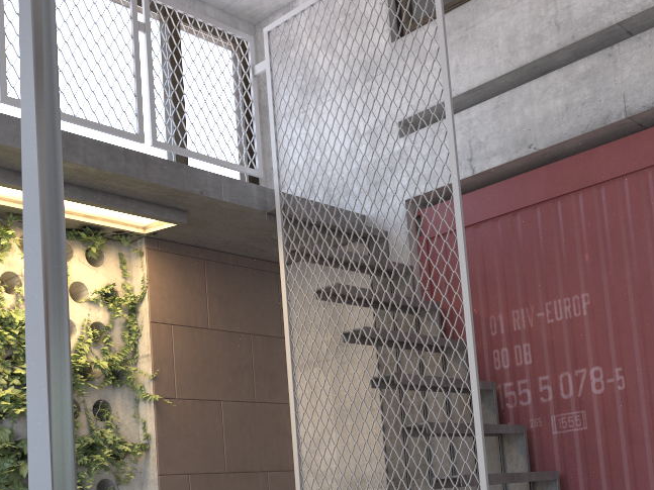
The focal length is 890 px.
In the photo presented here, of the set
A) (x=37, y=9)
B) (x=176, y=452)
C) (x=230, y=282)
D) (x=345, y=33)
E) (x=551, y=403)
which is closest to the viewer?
(x=37, y=9)

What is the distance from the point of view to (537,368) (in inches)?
212

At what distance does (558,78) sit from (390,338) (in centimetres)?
186

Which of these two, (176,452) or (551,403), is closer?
(551,403)

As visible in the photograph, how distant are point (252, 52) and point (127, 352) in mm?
2084

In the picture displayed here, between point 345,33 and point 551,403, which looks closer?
point 551,403

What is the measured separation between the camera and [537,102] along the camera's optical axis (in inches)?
220

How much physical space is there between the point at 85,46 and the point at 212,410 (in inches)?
102

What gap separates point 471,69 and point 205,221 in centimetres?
197

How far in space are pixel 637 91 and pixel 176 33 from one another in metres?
3.43

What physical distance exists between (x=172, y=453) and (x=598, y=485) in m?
2.69

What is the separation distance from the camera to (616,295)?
512 centimetres

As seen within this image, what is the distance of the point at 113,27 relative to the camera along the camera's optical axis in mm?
6566

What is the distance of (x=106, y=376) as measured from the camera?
18.7ft

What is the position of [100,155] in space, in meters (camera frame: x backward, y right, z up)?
(-4.91, -1.21, 0.46)

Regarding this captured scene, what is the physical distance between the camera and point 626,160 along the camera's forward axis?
17.1 feet

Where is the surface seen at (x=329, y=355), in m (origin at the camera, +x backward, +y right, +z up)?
(-6.47, 0.01, -0.80)

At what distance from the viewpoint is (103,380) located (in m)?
5.66

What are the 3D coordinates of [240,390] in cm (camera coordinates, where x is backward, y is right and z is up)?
(-623, -62, -102)

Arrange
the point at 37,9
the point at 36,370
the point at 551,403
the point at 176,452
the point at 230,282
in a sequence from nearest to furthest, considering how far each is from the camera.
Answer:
the point at 36,370
the point at 37,9
the point at 551,403
the point at 176,452
the point at 230,282

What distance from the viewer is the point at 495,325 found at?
5.65 m

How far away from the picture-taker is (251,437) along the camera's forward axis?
618 centimetres

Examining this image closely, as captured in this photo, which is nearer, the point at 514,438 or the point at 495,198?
the point at 514,438
